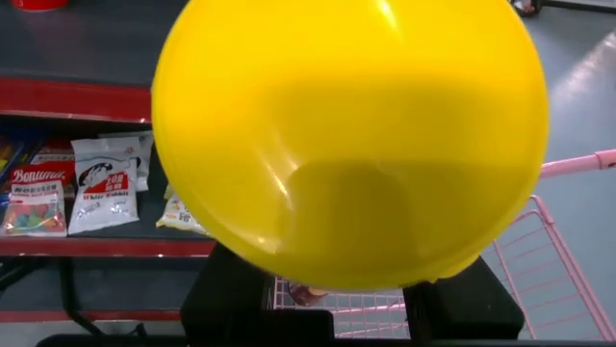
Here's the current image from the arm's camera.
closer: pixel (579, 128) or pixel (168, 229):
pixel (168, 229)
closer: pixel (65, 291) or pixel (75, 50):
pixel (75, 50)
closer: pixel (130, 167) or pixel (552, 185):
pixel (130, 167)
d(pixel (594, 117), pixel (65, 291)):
288.5 centimetres
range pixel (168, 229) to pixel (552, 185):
176.5 centimetres
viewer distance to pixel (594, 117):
200.2 centimetres
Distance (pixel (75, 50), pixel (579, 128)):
252.8 centimetres
